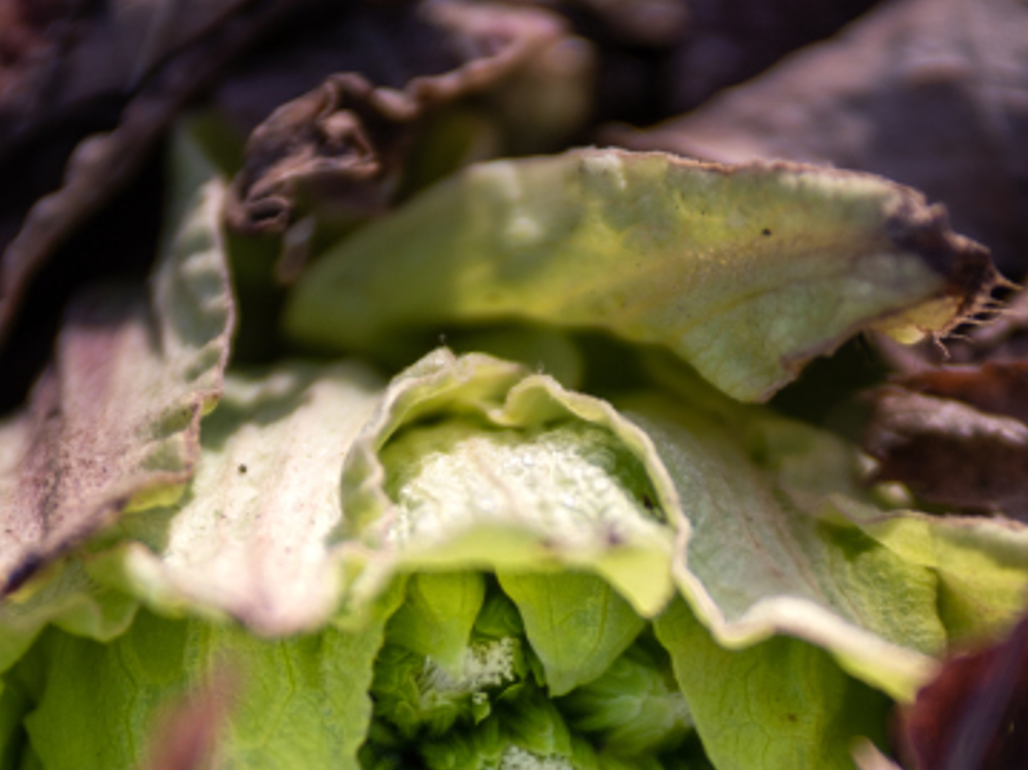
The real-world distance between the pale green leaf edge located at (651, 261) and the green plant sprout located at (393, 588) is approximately 2 cm.
